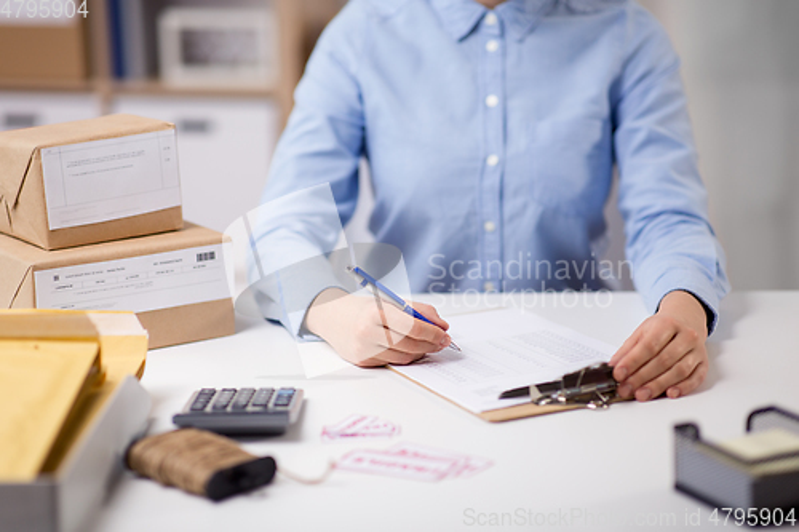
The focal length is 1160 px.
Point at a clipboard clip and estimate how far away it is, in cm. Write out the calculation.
Location: (572, 389)
Edges: (500, 397), (617, 384)
Apparent size = sqrt((617 - 500)^2 + (397 - 384)^2) = 118 px
Actual size ≈ 10.7 cm
Distance = focal length * actual size / apparent size = 1160 * 10.7 / 118 = 105.2 cm
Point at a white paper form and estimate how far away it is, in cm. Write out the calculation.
Location: (502, 358)
Edges: (397, 371), (611, 345)
Apparent size = sqrt((611 - 397)^2 + (371 - 345)^2) = 216 px
Actual size ≈ 21.8 cm
Distance = focal length * actual size / apparent size = 1160 * 21.8 / 216 = 117.1 cm
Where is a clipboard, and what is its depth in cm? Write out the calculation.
Location: (553, 395)
Edges: (393, 371), (616, 387)
Apparent size = sqrt((616 - 393)^2 + (387 - 371)^2) = 224 px
Actual size ≈ 20.3 cm
Distance = focal length * actual size / apparent size = 1160 * 20.3 / 224 = 105.1 cm
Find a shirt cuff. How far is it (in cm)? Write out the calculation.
Location: (687, 286)
Edges: (655, 283), (718, 304)
Apparent size = sqrt((718 - 655)^2 + (304 - 283)^2) = 66 px
Actual size ≈ 7.2 cm
Distance = focal length * actual size / apparent size = 1160 * 7.2 / 66 = 126.5 cm
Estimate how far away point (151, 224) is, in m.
1.265
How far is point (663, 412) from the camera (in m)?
1.038
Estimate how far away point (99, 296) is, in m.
1.204
